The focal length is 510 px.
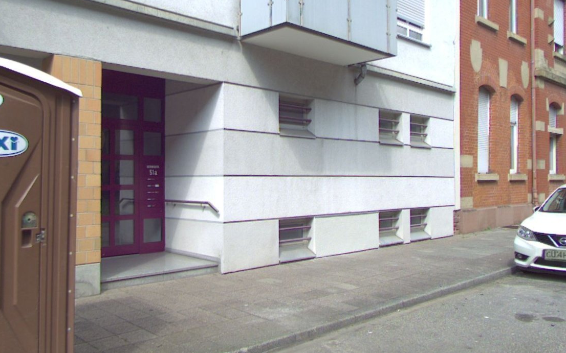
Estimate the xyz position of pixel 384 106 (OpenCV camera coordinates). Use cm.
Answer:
(206, -140, 1080)

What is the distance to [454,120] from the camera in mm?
13141

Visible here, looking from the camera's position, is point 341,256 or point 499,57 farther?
point 499,57

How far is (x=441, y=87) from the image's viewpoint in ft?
41.6

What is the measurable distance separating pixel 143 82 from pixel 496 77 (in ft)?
34.6

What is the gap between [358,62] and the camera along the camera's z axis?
9979 millimetres

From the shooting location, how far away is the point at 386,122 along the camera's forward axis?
11.2 m

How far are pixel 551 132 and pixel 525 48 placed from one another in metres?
2.92

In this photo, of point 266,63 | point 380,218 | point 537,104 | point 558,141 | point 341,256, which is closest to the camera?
point 266,63

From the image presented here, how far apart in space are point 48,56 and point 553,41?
17.4 meters

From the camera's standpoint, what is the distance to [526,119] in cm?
1668

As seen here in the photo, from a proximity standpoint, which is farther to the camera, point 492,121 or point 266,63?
point 492,121

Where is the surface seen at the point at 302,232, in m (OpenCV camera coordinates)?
(0.33, 0.97, 9.18)

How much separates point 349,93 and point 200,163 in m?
3.48

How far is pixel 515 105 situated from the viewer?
16464 millimetres

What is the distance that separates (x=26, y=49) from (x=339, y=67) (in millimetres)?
5746

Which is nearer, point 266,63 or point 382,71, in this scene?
point 266,63

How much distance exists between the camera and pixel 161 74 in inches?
278

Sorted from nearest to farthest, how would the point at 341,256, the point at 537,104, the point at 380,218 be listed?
the point at 341,256, the point at 380,218, the point at 537,104

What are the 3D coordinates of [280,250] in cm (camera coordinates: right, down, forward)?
(-6, 122, 869)

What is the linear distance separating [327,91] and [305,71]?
69cm

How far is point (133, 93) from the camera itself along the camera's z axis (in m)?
8.19

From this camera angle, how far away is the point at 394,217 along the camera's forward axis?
36.9 feet
